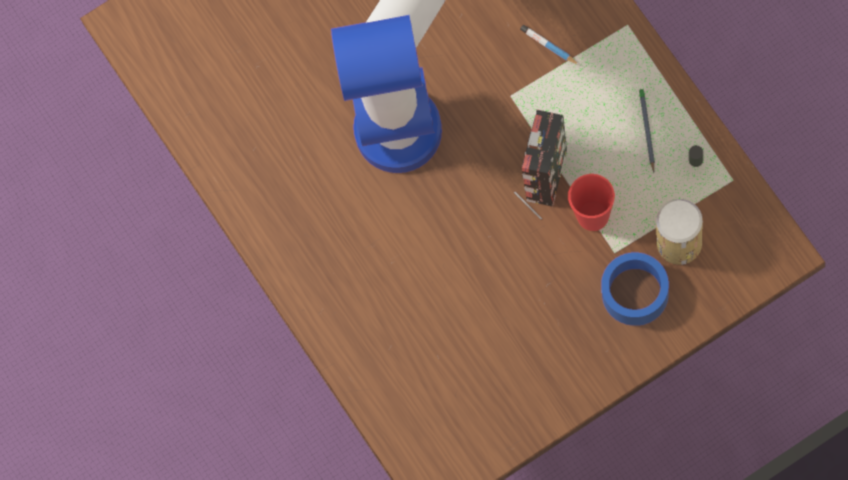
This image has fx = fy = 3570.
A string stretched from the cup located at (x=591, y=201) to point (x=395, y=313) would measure 0.33 m.
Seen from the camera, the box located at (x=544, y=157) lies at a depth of 5.13 m.
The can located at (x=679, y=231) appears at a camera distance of 5.13 m.
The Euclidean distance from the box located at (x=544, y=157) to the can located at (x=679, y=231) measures 0.22 m.
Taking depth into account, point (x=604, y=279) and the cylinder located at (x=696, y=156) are 0.23 m apart.
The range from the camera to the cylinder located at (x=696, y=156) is 5.25 m.
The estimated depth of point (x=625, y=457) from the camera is 5.83 m.
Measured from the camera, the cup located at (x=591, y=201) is 5.28 m away.
